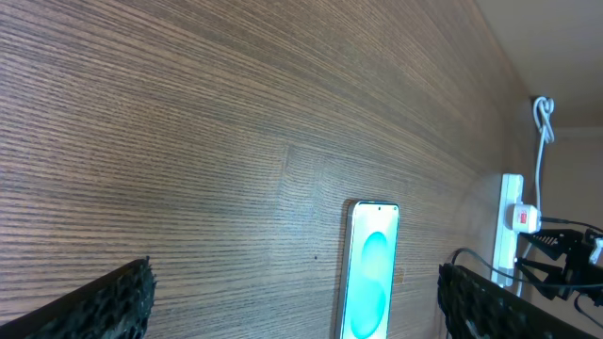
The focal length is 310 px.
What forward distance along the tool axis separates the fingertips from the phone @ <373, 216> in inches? 5.9 in.
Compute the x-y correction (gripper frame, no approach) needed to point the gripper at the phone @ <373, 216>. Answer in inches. Right: 2.4 in, down: 3.1 in.
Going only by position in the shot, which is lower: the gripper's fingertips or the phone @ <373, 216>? The gripper's fingertips.
